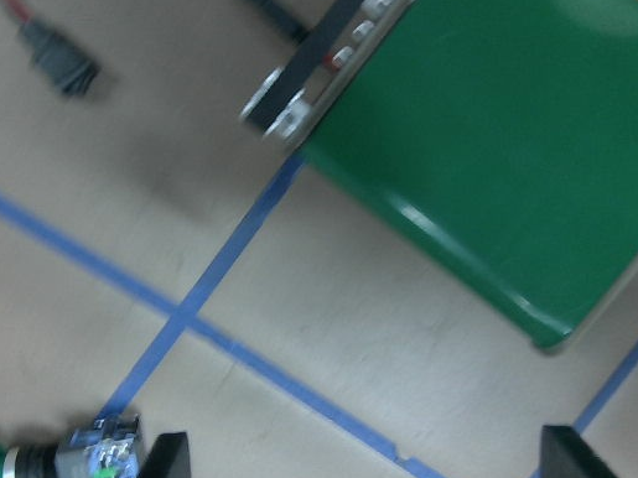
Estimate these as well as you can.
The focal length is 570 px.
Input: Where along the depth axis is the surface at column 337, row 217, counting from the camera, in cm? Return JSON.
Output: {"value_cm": 31.4}
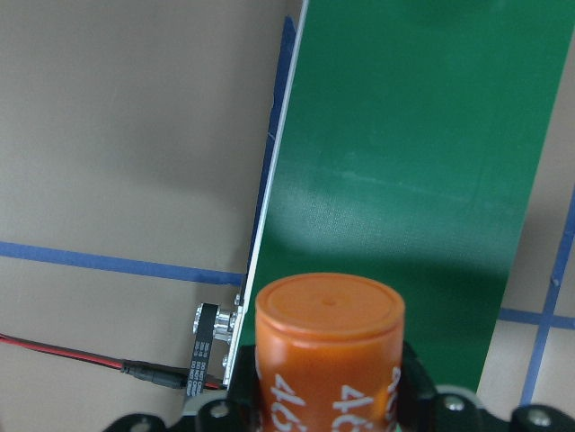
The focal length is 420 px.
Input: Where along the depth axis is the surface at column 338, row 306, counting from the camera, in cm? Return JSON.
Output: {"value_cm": 12.5}
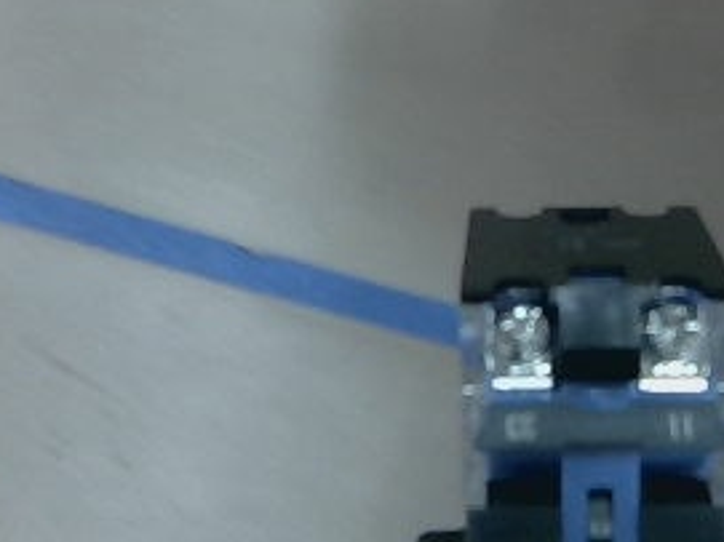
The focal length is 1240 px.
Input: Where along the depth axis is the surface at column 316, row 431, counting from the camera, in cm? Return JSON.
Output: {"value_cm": 28.0}
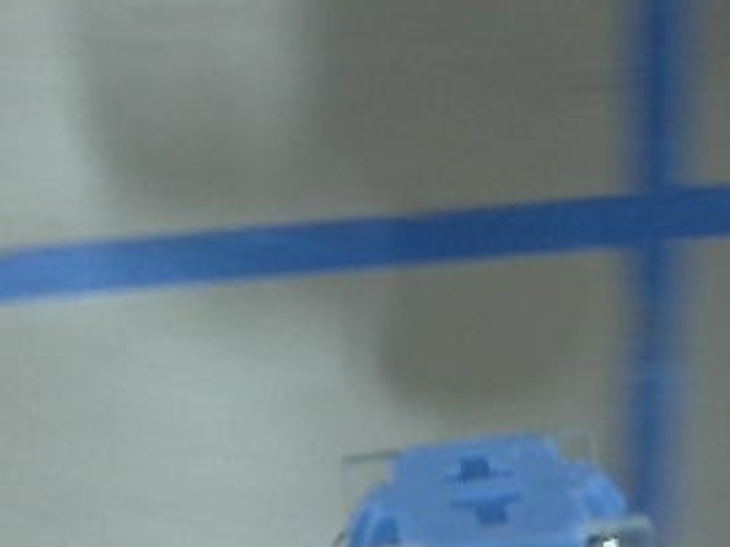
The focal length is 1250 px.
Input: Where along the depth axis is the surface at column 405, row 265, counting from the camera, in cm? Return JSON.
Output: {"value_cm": 23.3}
